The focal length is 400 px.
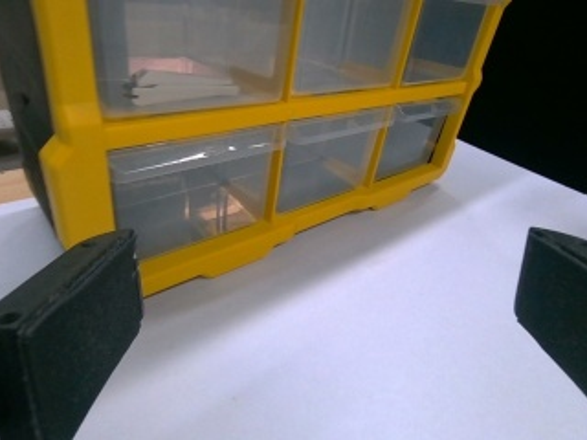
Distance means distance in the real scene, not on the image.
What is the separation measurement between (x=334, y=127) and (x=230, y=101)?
0.093 metres

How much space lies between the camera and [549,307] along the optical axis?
0.273 feet

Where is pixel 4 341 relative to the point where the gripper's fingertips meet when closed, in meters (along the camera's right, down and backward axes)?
(-0.048, 0.010, 0.059)

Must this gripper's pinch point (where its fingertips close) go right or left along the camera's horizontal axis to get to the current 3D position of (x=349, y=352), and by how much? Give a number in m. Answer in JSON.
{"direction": "right", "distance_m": 0.027}

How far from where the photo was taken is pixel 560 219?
0.445 m

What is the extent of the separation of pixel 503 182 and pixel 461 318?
0.286 m

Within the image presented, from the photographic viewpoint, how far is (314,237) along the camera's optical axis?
1.138ft

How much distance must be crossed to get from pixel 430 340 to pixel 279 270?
0.383ft

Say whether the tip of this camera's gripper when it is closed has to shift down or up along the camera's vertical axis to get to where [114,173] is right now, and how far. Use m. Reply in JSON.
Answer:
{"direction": "up", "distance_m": 0.031}

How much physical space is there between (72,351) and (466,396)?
9.26 inches

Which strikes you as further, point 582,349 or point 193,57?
point 193,57

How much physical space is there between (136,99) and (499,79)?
1002mm

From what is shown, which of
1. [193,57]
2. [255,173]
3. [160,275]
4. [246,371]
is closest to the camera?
[193,57]

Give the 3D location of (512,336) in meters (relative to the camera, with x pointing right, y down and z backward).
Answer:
(0.156, 0.083, -0.285)

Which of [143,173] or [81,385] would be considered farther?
[143,173]

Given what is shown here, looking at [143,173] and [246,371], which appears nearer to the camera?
[143,173]

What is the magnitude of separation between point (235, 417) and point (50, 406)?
0.162 metres

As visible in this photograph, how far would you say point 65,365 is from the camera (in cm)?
6.4

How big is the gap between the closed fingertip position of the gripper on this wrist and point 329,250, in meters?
0.224

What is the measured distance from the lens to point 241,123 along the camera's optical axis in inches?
9.33

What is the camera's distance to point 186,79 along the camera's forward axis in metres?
0.205

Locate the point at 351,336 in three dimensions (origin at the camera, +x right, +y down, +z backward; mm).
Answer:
(38, 77, -262)

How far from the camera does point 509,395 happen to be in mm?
241

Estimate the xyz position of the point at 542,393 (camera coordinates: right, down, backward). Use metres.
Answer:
(0.153, 0.107, -0.246)

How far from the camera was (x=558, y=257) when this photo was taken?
0.081 metres

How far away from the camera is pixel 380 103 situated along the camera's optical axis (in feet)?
1.067

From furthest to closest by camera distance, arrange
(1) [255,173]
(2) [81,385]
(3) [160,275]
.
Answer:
1. (1) [255,173]
2. (3) [160,275]
3. (2) [81,385]
